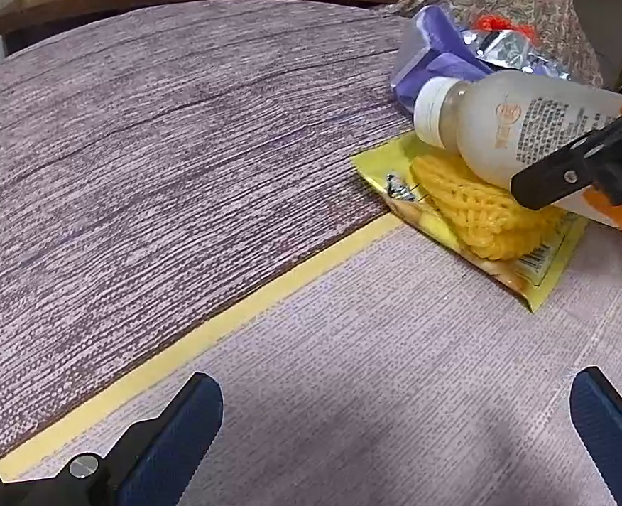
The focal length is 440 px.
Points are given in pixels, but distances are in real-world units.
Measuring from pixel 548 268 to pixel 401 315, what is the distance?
8.7cm

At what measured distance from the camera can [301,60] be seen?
0.350 metres

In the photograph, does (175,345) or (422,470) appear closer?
(422,470)

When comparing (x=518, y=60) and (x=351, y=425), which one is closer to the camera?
(x=351, y=425)

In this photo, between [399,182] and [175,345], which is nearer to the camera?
[175,345]

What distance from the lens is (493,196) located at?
192 mm

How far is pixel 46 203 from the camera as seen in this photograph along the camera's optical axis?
0.217m

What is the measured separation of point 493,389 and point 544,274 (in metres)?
0.073

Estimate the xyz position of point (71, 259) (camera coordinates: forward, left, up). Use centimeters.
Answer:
(19.3, 12.0, -0.3)

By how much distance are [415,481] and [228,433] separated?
2.67 inches

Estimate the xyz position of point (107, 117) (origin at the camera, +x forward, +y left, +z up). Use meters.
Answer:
(0.278, 0.149, 0.093)

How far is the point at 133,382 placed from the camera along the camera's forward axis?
6.11 inches

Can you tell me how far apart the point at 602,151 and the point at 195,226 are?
0.182 metres

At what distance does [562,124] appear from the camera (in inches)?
6.30

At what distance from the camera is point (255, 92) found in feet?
1.003

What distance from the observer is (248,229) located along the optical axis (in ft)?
0.700

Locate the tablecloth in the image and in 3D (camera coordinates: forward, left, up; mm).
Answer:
[111, 171], at (238, 121, 47)

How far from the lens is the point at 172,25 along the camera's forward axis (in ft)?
1.331
